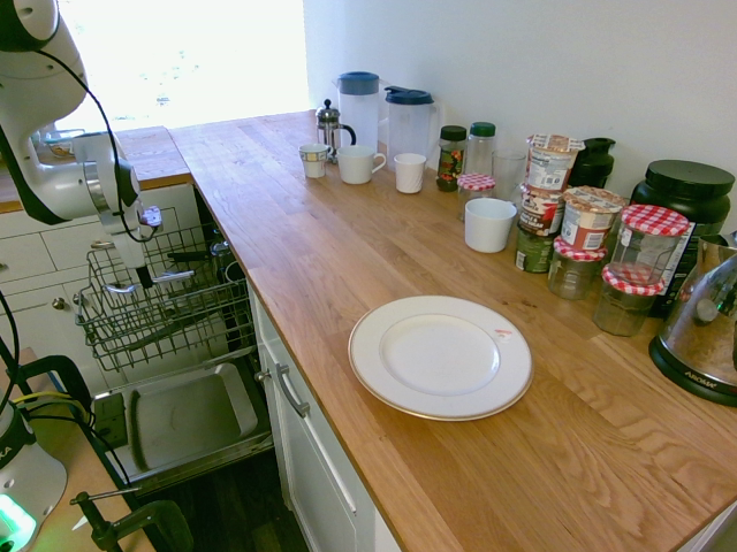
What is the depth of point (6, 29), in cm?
45.3
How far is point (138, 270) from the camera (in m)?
1.004
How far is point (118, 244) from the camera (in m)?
0.883
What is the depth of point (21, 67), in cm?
57.3
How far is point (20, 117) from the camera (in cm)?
63.6
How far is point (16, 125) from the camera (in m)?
0.647
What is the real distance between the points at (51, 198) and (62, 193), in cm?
2.0
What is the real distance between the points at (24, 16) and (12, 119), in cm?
23.7
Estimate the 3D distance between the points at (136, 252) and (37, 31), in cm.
48.4
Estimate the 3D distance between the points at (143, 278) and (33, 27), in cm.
63.2
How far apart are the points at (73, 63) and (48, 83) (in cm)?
4.5
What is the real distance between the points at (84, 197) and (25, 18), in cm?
37.3
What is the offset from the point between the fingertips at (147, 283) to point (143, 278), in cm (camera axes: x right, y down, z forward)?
0.1, -1.1, -2.3
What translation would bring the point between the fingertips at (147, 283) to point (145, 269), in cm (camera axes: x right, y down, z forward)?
1.2, -3.2, -3.6
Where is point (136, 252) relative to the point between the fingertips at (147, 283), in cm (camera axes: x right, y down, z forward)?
4.8, -6.5, -14.4
